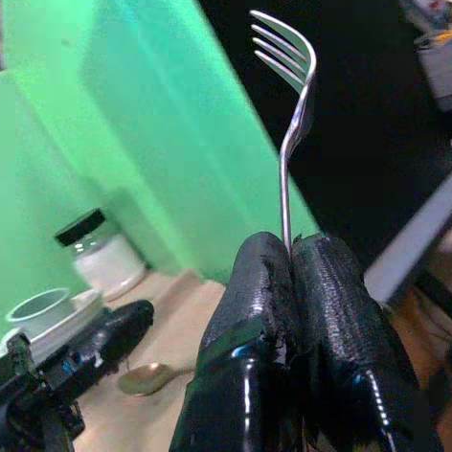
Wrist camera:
- width (the jar): 10 cm.
- approx. length of the jar: 15 cm.
